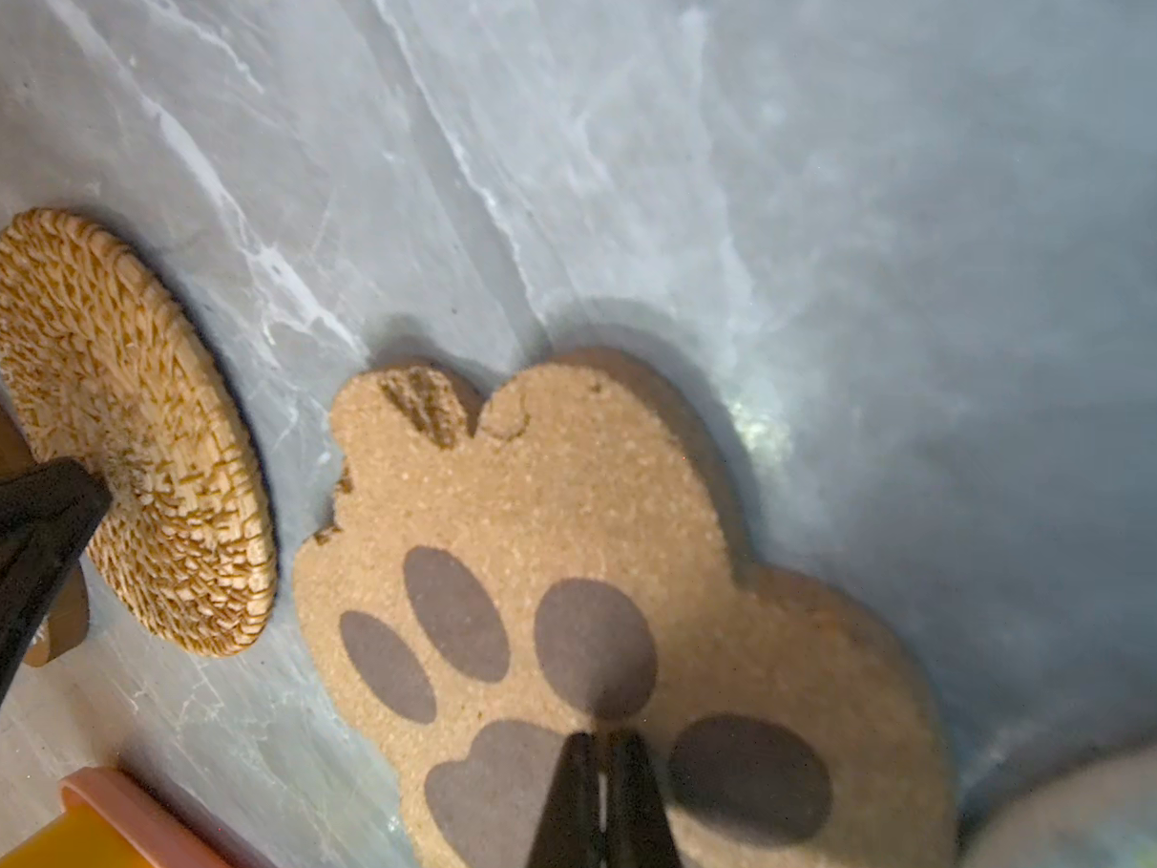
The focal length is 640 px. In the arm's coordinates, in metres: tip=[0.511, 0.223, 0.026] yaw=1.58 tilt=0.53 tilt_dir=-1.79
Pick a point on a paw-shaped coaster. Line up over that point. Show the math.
Paw-shaped coaster: at (532, 589)
Spot straight below the gripper: (636, 719)
Error right in the image: about -0.013 m
Error up in the image: about 0.023 m
Image right, in the arm's axes = (cos(yaw), sin(yaw)) = (cos(1.58), sin(1.58)) = (-0.009, 1.000)
Image up, in the arm's axes = (-sin(yaw), cos(yaw)) = (-1.000, -0.009)
Move = error right * image right + error up * image up = -0.013 * (-0.009, 1.000) + 0.023 * (-1.000, -0.009) = (-0.023, -0.013) m
Goal = tip + move = (0.511, 0.223) + (-0.023, -0.013) = (0.488, 0.210) m
Length of the move = sqrt((-0.023)^2 + (-0.013)^2) = 0.026 m
Already lined up (within 0.02 m)? 0.026 >= 0.02, so no
